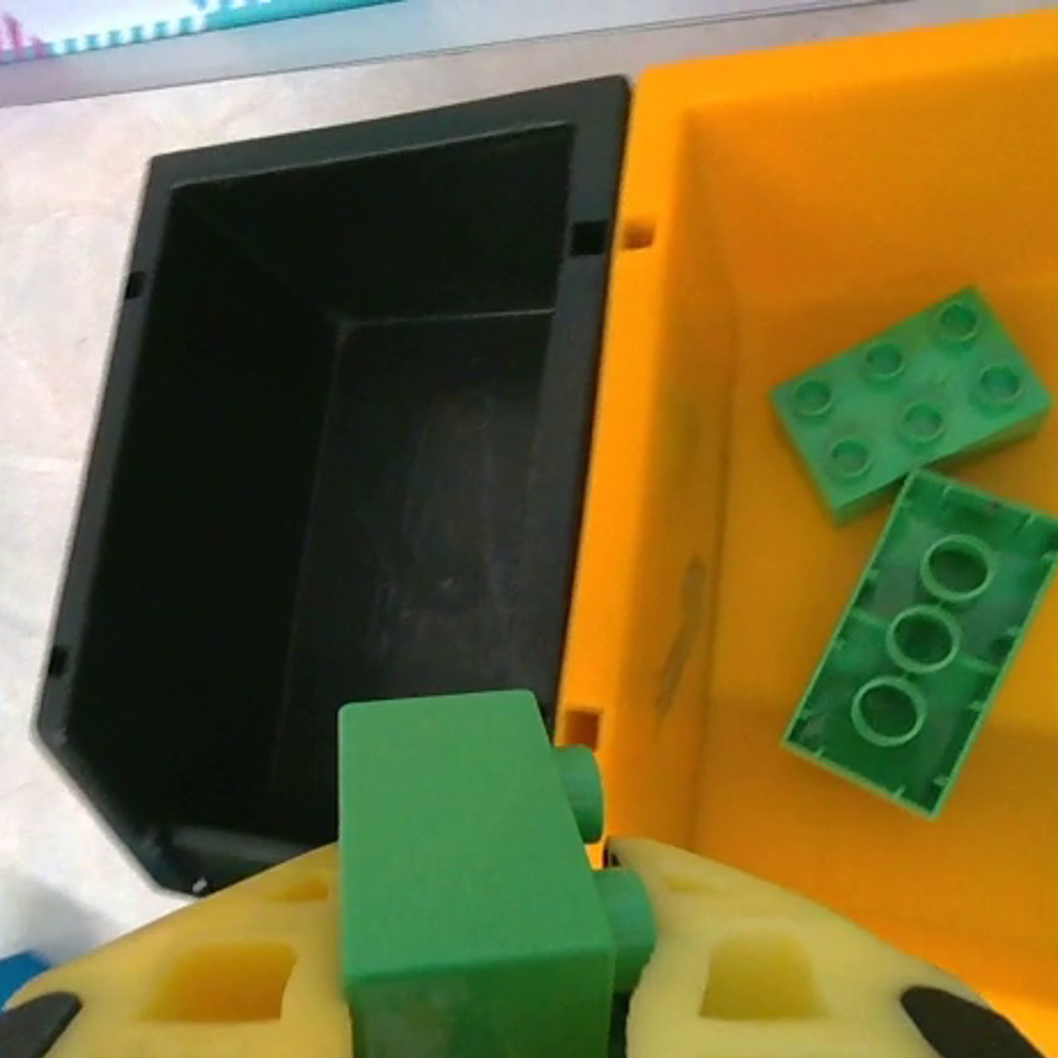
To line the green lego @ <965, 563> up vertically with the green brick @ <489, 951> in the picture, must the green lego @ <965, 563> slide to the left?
Yes
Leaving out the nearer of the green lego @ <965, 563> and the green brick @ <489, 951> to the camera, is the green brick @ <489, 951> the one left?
No
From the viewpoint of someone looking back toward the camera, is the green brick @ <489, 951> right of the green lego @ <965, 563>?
Yes
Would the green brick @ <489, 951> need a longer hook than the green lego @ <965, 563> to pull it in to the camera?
No
